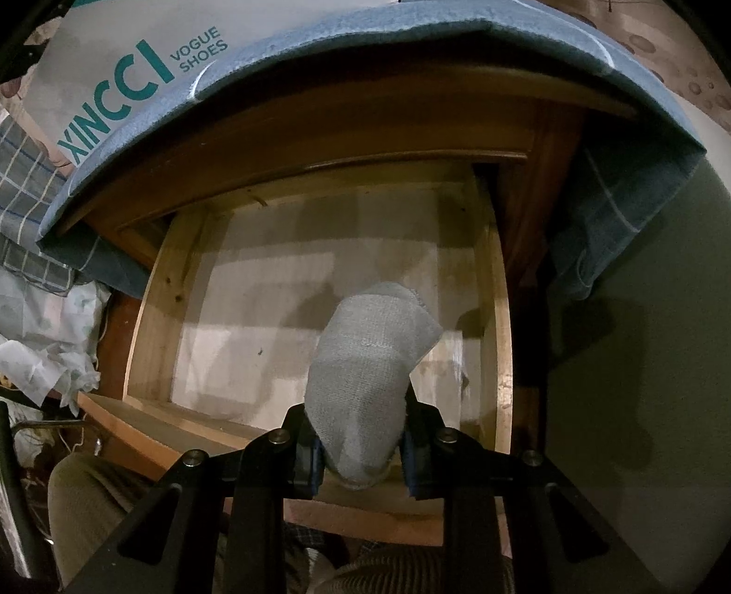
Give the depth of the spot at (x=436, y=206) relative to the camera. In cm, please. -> I'd say 29.6 cm.
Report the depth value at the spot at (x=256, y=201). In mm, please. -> 351 mm.
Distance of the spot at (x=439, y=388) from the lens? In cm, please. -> About 22.4 cm from the camera.
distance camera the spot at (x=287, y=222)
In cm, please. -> 33.4 cm, roughly.
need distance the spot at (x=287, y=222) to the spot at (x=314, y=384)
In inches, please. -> About 11.2 in, straight-line.
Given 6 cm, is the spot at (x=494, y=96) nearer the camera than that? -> no
